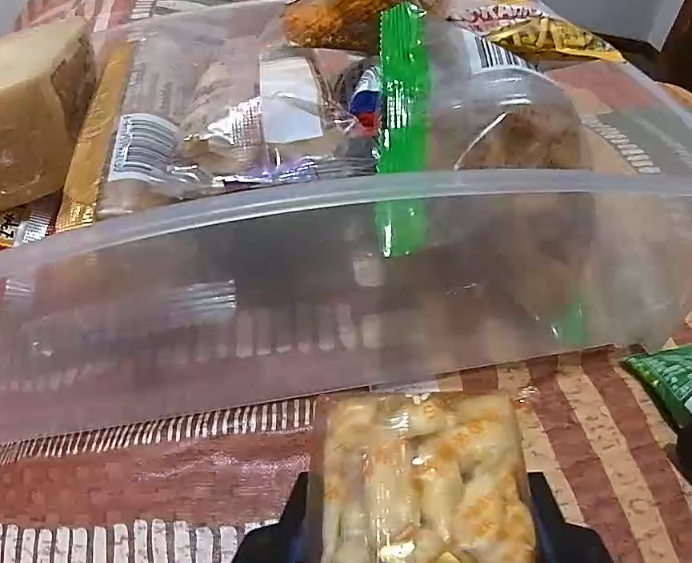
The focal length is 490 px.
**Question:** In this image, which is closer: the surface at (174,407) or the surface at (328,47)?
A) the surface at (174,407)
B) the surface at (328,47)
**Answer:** A)

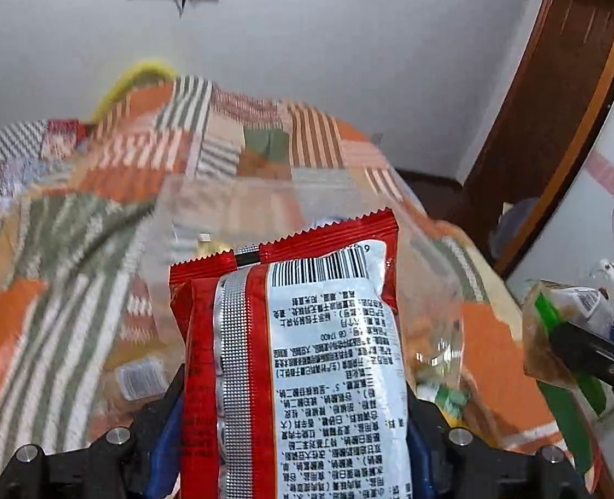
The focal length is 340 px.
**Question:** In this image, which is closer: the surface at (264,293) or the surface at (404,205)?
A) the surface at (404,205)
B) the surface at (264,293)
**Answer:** B)

